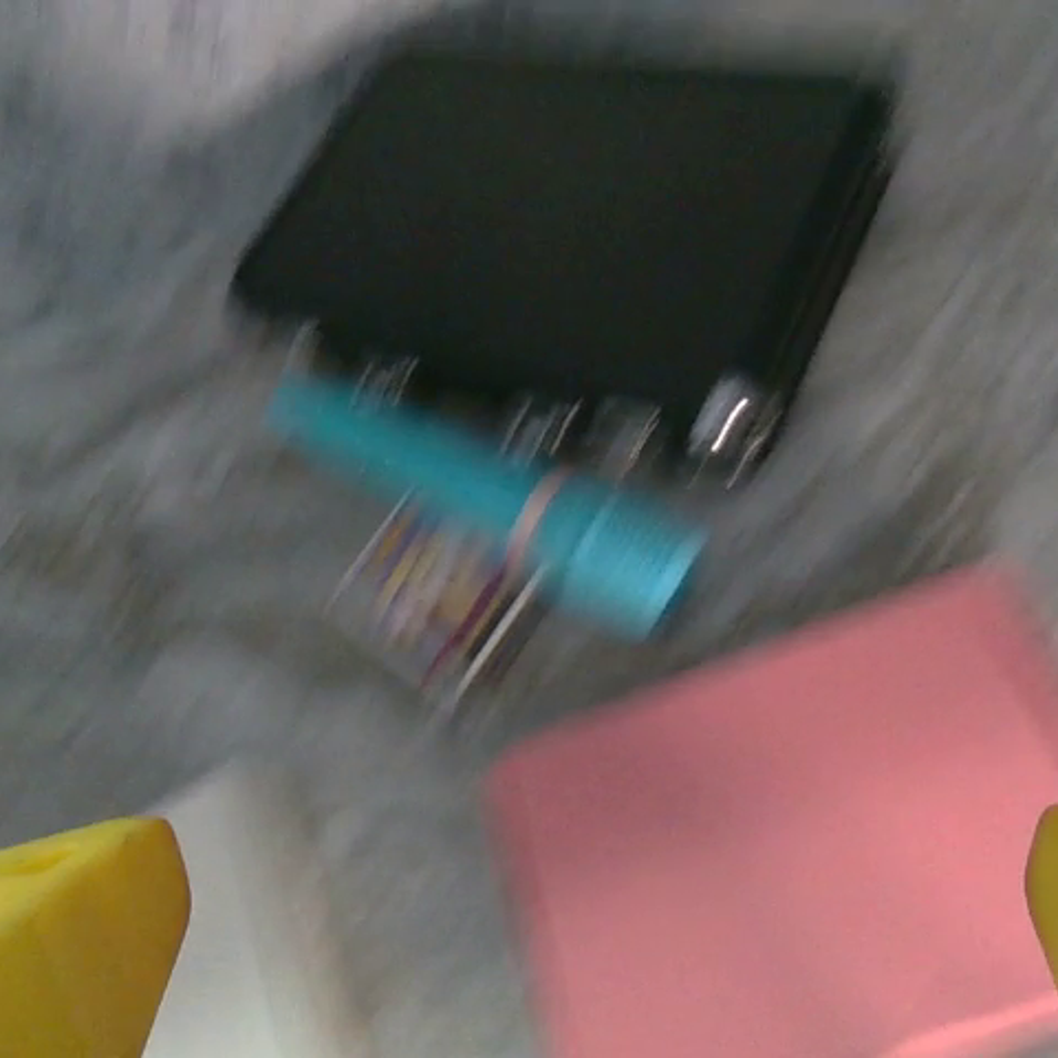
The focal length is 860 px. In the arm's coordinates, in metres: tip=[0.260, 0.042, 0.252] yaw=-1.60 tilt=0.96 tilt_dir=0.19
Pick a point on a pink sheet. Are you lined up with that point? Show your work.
Pink sheet: pixel (763, 858)
Spot straight below the gripper: (808, 932)
Error right in the picture ≈ -0.012 m
Error up in the picture ≈ 0.023 m
Picture right, in the arm's axes = (cos(yaw), sin(yaw)) = (cos(-1.60), sin(-1.60)) = (-0.029, -1.000)
Picture up, in the arm's axes = (-sin(yaw), cos(yaw)) = (1.000, -0.029)
Move = error right * picture right + error up * picture up = -0.012 * (-0.029, -1.000) + 0.023 * (1.000, -0.029) = (0.023, 0.011) m
New position = tip + move = (0.260, 0.042) + (0.023, 0.011) = (0.283, 0.053) m
Length of the move = sqrt(0.023^2 + 0.011^2) = 0.025 m
Lined up (within 0.02 m)? 0.025 >= 0.02, so no
